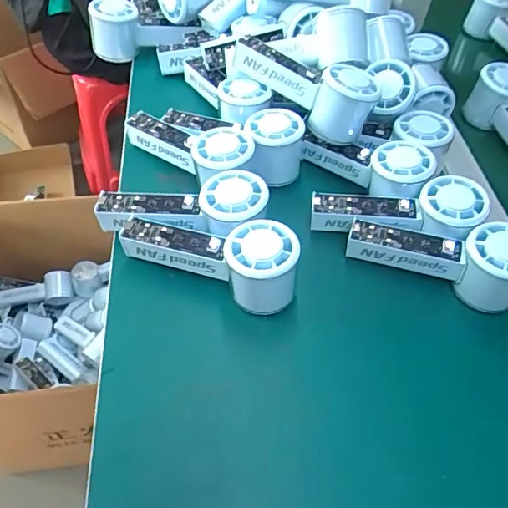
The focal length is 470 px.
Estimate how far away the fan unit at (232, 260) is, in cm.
38.3
